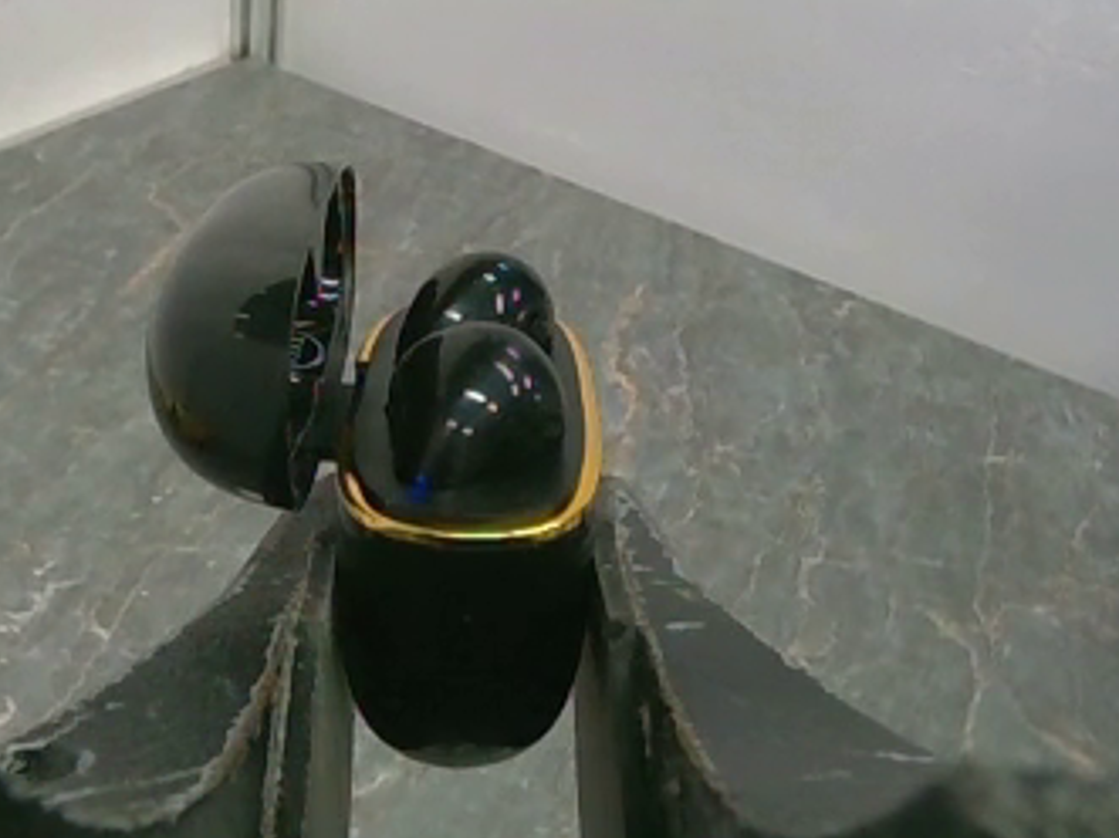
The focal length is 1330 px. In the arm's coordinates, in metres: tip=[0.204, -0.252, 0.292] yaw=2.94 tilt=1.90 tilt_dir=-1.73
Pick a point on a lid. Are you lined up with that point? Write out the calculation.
Lid: at (251, 322)
Going straight down, the gripper lands at: (478, 512)
Gap right in the picture ≈ -0.021 m
Gap up in the picture ≈ -0.026 m (measured parallel to the ground, though from here the point appears above the landing spot)
Picture right, in the arm's axes = (cos(yaw), sin(yaw)) = (cos(2.94), sin(2.94)) = (-0.980, 0.200)
Picture up, in the arm's axes = (-sin(yaw), cos(yaw)) = (-0.200, -0.980)
Move = gap right × picture right + gap up × picture up = -0.021 × (-0.980, 0.200) + (-0.026) × (-0.200, -0.980) = (0.026, 0.021) m
New position = tip + move = (0.204, -0.252) + (0.026, 0.021) = (0.230, -0.231) m
Distance to move = √(0.026² + 0.021²) = 0.033 m
Lined up (within 0.02 m)? 0.033 ≥ 0.02, so no
